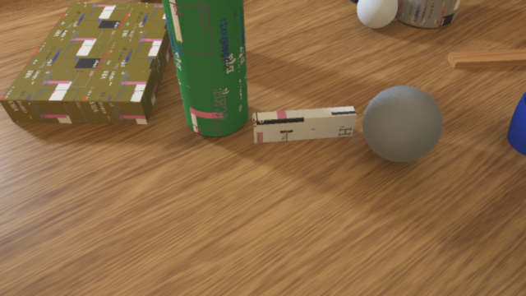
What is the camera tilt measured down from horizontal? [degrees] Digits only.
47
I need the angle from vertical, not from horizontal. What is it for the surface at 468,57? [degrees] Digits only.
88
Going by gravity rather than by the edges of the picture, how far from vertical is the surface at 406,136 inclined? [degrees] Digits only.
26
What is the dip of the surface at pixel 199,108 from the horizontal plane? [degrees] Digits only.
90
